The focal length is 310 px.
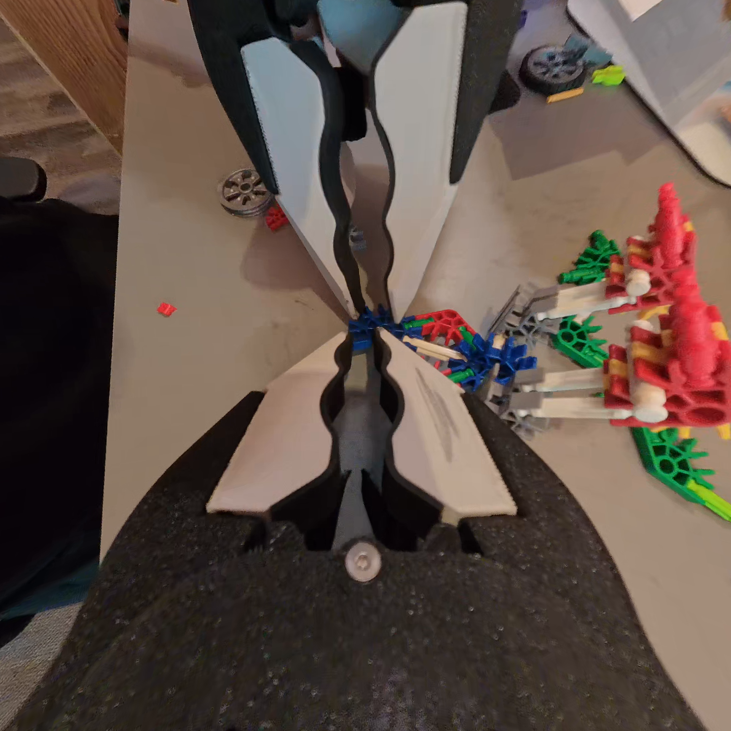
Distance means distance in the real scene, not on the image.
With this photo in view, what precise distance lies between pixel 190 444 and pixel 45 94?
236.7 centimetres

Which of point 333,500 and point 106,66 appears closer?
point 333,500

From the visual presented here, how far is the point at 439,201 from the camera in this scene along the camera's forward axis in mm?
105

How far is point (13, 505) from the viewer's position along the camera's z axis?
0.18 meters

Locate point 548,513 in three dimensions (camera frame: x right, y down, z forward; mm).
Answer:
(38, 30, 63)

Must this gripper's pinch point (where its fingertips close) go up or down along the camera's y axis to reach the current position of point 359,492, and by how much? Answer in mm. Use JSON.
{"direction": "down", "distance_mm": 76}

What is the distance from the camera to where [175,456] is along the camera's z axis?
0.514ft

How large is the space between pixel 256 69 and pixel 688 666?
0.871 ft

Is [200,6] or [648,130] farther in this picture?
[648,130]

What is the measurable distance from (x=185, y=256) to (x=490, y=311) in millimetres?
190

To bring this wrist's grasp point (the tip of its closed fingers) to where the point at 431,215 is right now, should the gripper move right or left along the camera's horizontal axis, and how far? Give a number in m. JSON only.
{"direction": "right", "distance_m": 0.023}

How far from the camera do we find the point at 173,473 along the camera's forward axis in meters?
0.07

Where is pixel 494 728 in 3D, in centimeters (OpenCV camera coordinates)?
(1.5, 4.3, 3.7)

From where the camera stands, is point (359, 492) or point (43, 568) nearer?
point (359, 492)

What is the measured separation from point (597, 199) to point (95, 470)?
395mm

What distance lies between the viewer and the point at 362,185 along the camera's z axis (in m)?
0.21

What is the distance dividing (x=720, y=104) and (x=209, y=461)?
1.181 feet

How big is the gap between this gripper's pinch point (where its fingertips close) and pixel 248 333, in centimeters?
7.2

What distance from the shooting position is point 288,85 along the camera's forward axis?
0.10 m

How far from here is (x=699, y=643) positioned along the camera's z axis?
0.401 feet

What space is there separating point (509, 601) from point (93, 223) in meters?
0.39

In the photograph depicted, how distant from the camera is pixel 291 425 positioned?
3.29 inches

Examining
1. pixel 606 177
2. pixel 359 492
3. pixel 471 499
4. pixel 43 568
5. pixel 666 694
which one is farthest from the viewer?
pixel 43 568

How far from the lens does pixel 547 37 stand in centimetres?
24.0

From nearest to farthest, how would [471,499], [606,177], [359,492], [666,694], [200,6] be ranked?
[666,694], [471,499], [200,6], [359,492], [606,177]

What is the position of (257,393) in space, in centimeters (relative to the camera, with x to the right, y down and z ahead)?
(-3.3, 0.9, 9.5)

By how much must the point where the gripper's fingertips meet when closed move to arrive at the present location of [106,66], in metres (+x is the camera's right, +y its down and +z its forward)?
(-0.469, -0.527, 0.403)
